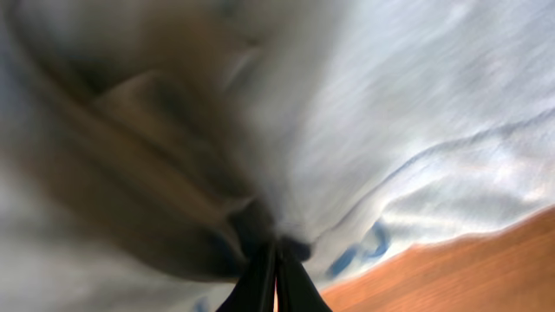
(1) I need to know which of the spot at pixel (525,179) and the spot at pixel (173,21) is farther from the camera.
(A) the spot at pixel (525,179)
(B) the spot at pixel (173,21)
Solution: (A)
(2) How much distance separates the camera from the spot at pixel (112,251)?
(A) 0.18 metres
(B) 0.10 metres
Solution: (B)
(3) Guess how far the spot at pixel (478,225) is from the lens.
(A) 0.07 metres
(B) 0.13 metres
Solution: (B)
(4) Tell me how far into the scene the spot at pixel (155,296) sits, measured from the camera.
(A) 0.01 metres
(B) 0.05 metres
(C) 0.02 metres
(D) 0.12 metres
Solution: (D)
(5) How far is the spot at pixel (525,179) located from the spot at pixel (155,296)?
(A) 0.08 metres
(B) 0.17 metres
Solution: (B)
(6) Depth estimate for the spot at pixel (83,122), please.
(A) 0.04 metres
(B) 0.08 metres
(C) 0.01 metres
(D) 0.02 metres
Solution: (B)
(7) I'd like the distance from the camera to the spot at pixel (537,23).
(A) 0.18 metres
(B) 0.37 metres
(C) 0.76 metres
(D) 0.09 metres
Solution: (D)
